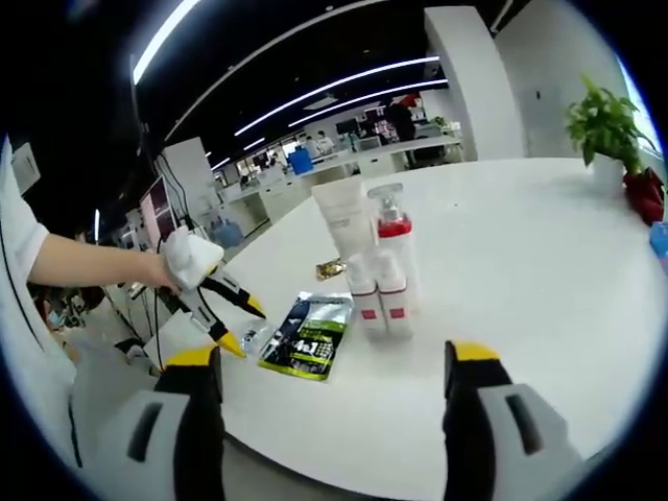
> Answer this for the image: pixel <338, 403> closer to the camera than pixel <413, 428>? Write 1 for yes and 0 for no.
0
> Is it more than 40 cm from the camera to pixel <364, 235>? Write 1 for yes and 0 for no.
0
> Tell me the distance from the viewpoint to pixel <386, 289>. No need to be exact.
I'd estimate 21 cm.
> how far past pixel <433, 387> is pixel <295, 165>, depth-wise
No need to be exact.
Pixel <295, 165> is 273 cm farther back.
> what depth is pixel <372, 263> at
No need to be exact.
21 cm from the camera.
